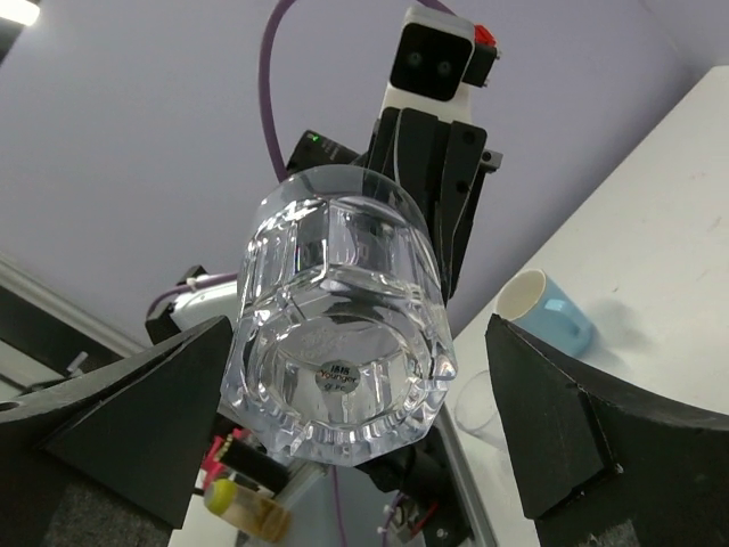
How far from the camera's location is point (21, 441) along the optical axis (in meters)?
0.06

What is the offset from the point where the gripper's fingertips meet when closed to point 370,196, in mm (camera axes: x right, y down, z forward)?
(4, -45, 9)

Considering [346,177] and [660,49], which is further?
[660,49]

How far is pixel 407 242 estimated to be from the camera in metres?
0.15

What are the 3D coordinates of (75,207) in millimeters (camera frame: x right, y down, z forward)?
(-502, -107, 746)

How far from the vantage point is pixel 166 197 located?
755 mm

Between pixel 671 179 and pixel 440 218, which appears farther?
pixel 671 179

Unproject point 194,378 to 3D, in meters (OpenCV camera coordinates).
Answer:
(-0.048, 0.029, 0.120)

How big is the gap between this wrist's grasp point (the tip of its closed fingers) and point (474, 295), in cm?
75.4

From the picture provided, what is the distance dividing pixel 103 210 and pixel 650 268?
33.15 inches

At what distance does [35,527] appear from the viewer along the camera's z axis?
69 mm

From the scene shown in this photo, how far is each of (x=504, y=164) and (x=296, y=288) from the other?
75.3 centimetres

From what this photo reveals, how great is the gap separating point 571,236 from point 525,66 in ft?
0.97

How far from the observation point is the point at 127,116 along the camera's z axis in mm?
710

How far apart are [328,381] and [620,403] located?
7.5cm

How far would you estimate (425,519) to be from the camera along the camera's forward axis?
601 millimetres

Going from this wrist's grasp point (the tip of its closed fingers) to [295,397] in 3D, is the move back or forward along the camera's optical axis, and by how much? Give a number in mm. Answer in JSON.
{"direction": "back", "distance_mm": 22}

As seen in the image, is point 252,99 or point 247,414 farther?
point 252,99

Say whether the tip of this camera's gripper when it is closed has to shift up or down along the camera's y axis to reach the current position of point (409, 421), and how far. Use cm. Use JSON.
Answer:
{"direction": "down", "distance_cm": 2.4}

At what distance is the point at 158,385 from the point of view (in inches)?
3.98

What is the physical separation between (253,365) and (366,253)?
1.72 inches

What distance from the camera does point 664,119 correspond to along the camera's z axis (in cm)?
74.5

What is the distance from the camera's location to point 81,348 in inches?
35.08

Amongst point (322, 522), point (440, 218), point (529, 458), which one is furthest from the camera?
point (322, 522)

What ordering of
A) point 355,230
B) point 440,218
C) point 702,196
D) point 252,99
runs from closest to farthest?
point 355,230, point 440,218, point 702,196, point 252,99

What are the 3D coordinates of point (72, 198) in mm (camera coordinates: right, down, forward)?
(-505, -121, 741)

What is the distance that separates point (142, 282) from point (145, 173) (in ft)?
0.64
